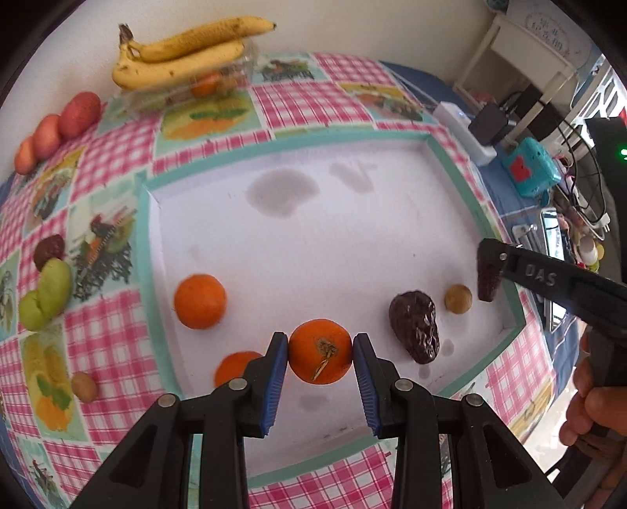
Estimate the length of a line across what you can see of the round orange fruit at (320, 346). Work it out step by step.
True size ≈ 3.6 cm
Edge pixels: (320, 318), (320, 385)
Apparent size = 385 - 318 = 67 px
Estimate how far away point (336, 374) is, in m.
0.116
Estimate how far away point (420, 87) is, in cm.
32.3
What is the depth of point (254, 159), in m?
0.183
